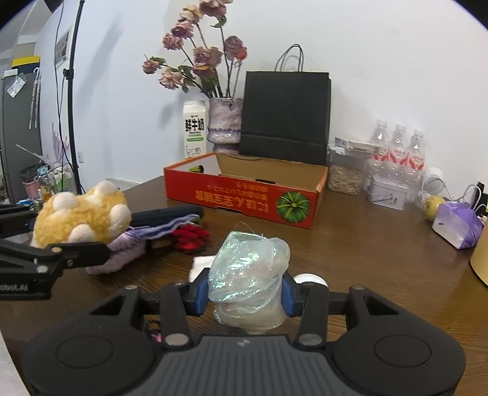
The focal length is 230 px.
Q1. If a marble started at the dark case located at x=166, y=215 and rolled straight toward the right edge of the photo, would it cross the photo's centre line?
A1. Yes.

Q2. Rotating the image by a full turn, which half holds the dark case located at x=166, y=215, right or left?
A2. Left.

